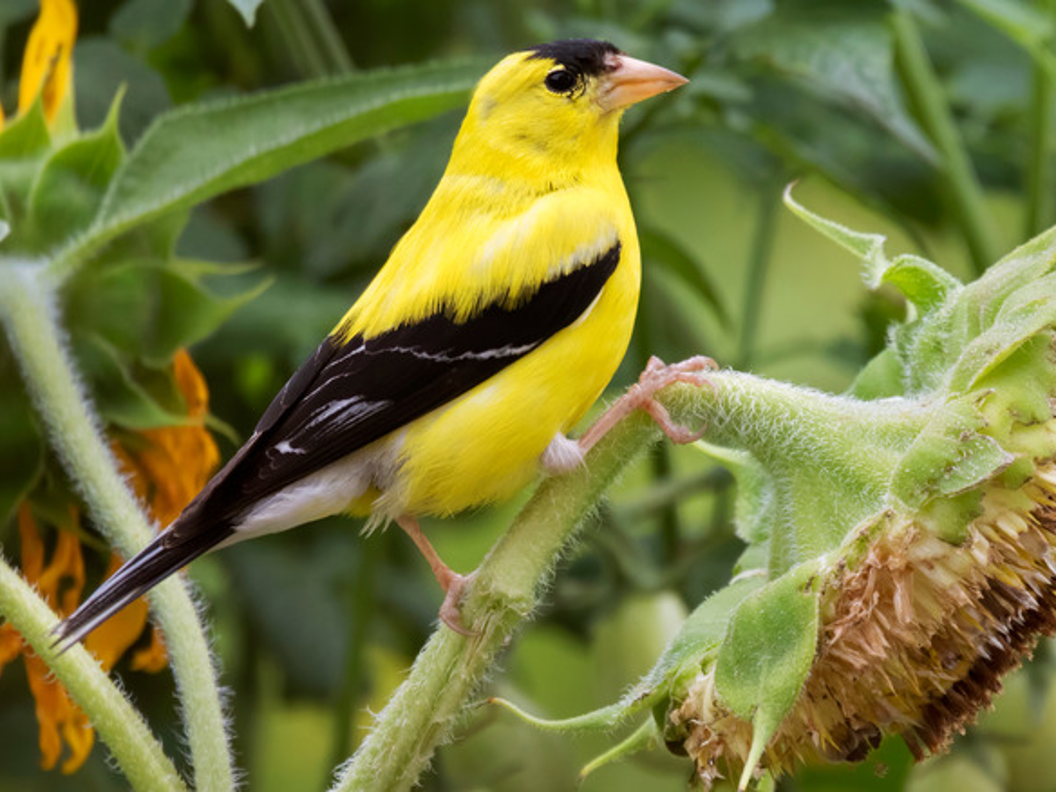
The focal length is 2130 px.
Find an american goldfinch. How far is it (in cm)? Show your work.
Pixel: (456, 333)
Opposite edges: (71, 642), (678, 78)
Apparent size = √((678 − 71)² + (642 − 78)²) = 829 px
True size ≈ 12.0 cm
Distance = focal length × true size / apparent size = 2130 × 12.0 / 829 = 30.8 cm
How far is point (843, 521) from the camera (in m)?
0.280
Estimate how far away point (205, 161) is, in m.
0.335
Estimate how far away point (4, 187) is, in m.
0.350
